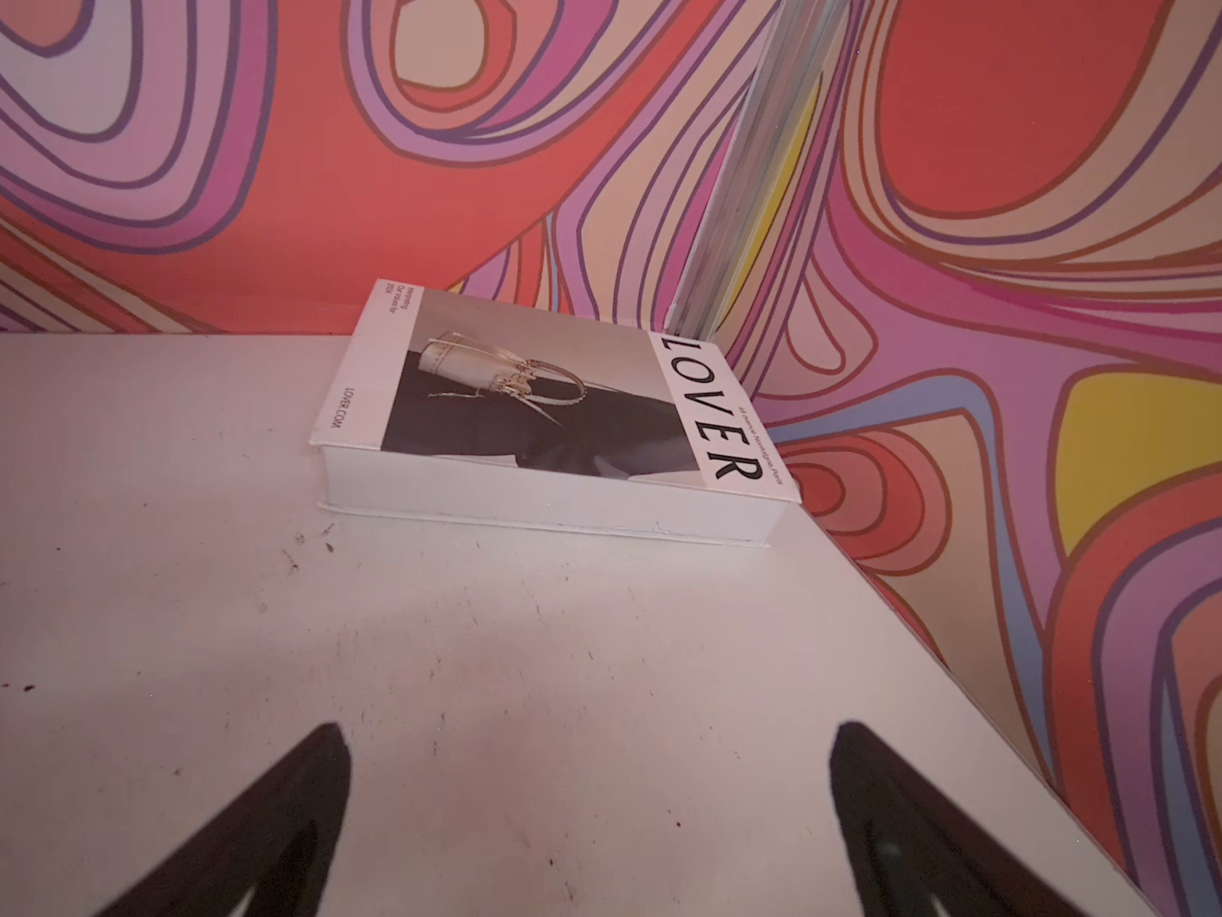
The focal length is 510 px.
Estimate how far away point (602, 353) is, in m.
0.372
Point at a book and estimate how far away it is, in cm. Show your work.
Location: (500, 415)
Edge pixels: (329, 392), (768, 436)
Span in pixels = √((768 − 329)² + (436 − 392)²) = 441 px
Physical span ≈ 27.0 cm
Depth = focal length × physical span / span in pixels = 510 × 27.0 / 441 = 31.2 cm
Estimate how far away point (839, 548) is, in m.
0.401
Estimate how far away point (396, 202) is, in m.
0.376
